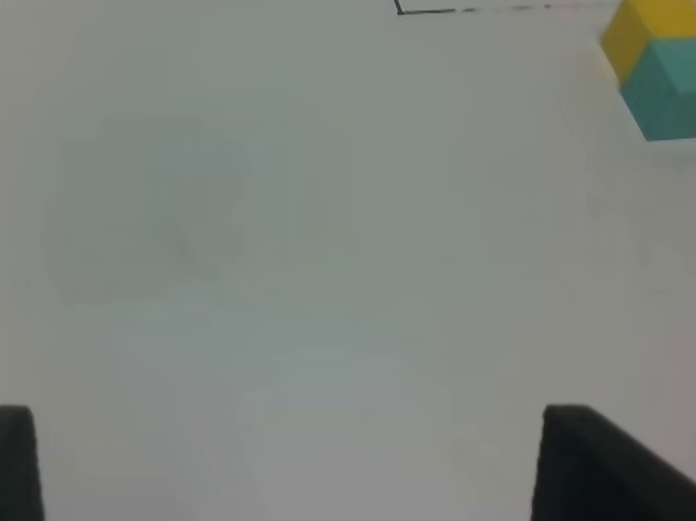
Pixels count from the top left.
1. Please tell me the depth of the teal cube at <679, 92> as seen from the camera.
approximately 45.6 cm
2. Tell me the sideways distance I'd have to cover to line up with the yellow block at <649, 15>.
right: 20.3 cm
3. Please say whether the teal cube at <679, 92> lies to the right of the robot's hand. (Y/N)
Y
